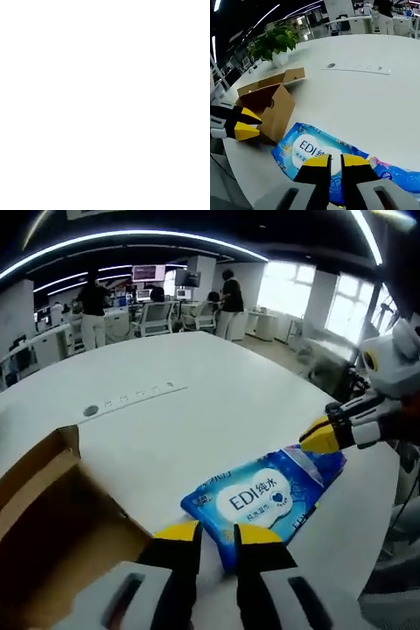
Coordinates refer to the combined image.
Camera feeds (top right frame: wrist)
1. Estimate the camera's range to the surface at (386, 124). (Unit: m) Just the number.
0.203
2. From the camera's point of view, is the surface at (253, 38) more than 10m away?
no
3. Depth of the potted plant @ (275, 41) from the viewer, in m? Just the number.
0.589
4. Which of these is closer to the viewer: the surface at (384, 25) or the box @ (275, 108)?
box @ (275, 108)
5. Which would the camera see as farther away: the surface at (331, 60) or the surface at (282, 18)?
surface at (282, 18)
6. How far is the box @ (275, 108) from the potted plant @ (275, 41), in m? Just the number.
0.537
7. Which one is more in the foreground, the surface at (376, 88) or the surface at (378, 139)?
surface at (378, 139)
